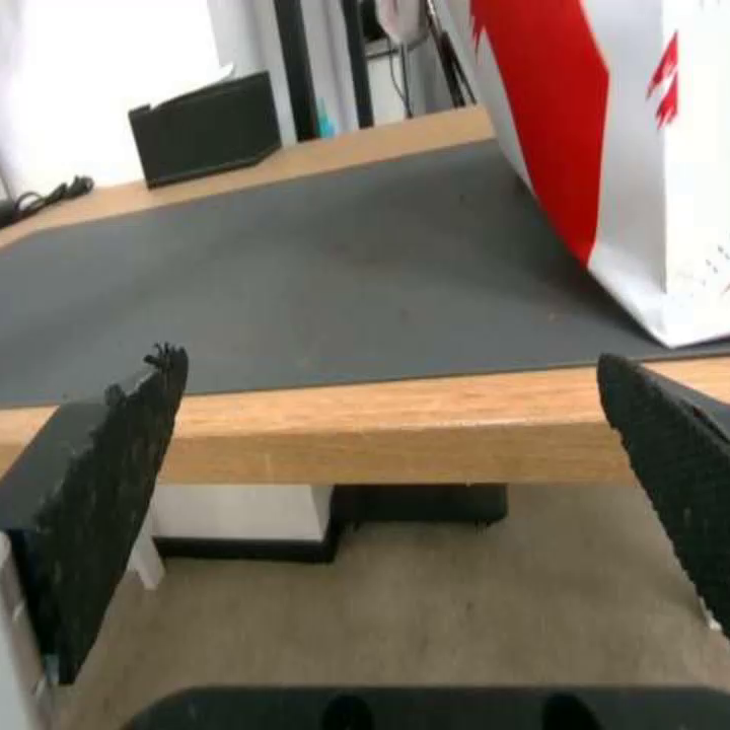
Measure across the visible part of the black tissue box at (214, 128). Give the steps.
True size ≈ 22.5 cm
Opposite edges: (138, 149), (275, 113)
Size in pixels = sqrt((275 - 138)^2 + (149 - 113)^2) = 142 px
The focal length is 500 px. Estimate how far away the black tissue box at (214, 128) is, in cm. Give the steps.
Distance from the camera = focal length * true size / size in pixels = 500 * 22.5 / 142 = 79.2 cm
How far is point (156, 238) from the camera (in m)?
0.546
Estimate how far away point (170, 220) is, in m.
0.599
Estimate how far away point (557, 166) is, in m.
0.240
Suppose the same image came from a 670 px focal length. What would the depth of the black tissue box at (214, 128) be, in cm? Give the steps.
Distance from the camera = focal length * true size / size in pixels = 670 * 22.5 / 142 = 106.2 cm
